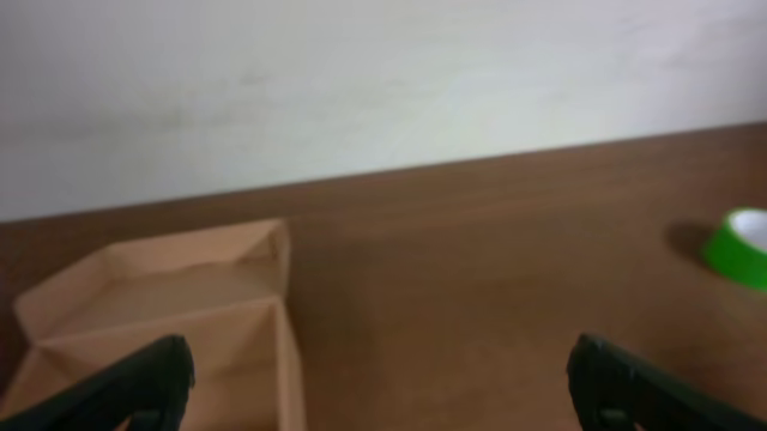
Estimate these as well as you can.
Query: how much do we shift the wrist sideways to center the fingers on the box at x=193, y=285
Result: Left by 200 millimetres
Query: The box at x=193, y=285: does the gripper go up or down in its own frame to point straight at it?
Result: Down
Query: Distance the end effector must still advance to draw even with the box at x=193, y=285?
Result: About 260 millimetres
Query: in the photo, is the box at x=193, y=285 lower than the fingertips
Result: No
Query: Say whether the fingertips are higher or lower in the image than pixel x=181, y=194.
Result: Lower
